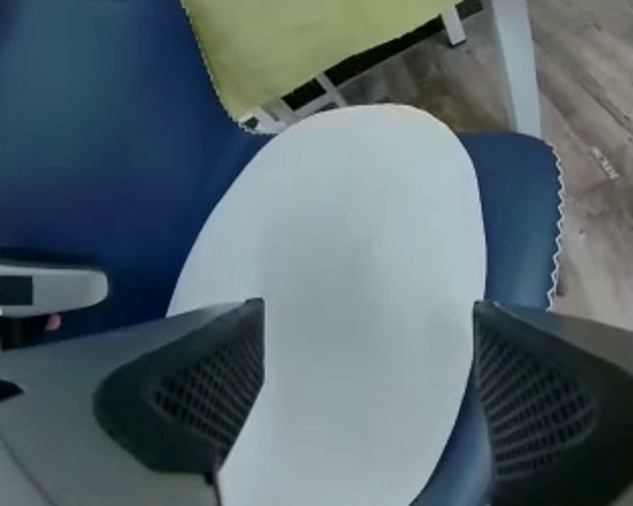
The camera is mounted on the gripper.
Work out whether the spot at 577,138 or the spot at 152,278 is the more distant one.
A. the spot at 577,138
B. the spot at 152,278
A
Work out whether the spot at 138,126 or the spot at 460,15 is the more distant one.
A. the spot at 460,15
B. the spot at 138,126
A
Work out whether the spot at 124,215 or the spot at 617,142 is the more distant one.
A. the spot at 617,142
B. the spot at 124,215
A
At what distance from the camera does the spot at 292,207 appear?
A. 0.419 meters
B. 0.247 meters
B
